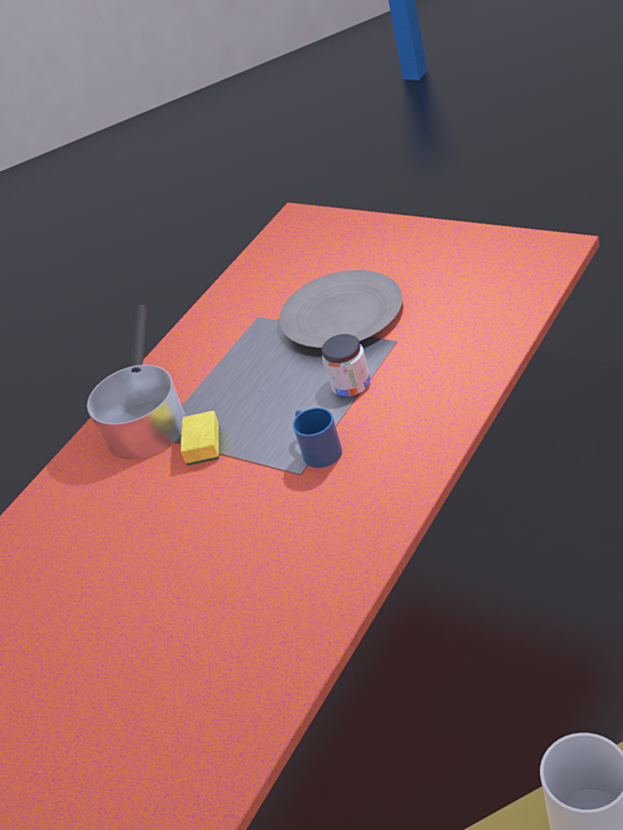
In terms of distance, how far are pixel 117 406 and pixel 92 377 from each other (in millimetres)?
1481

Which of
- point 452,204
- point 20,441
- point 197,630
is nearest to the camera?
point 197,630

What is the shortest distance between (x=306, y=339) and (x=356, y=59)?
10.143ft

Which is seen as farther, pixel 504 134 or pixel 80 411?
pixel 504 134

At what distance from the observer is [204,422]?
6.992ft

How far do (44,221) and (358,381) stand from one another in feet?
9.183

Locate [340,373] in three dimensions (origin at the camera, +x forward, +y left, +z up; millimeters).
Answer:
(2109, -54, 78)

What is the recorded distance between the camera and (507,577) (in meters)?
2.695

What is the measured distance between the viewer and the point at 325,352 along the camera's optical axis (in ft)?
6.914

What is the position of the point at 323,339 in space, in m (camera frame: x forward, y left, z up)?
(2.292, -0.024, 0.154)

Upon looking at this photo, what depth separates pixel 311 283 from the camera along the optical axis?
2424mm

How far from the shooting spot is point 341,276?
2423 millimetres

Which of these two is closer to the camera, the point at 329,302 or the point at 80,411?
the point at 329,302

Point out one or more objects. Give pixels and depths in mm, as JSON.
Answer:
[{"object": "mug", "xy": [317, 437], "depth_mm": 1975}, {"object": "pot", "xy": [135, 402], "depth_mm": 2271}]

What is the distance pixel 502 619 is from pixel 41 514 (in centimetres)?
110.5

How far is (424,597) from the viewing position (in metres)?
2.707

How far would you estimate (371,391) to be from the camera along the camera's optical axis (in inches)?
84.78

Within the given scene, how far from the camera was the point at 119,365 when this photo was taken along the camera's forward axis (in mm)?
3704
